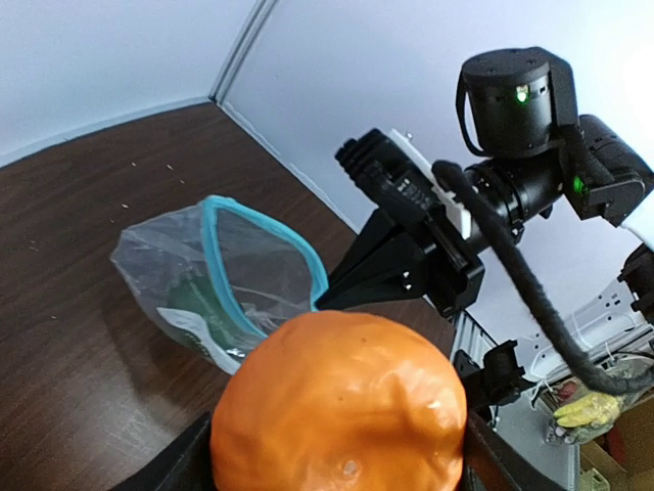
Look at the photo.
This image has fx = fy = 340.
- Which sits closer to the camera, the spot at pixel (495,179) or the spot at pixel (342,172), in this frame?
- the spot at pixel (495,179)
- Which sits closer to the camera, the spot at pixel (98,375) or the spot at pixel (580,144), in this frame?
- the spot at pixel (580,144)
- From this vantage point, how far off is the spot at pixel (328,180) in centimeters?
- 68.2 cm
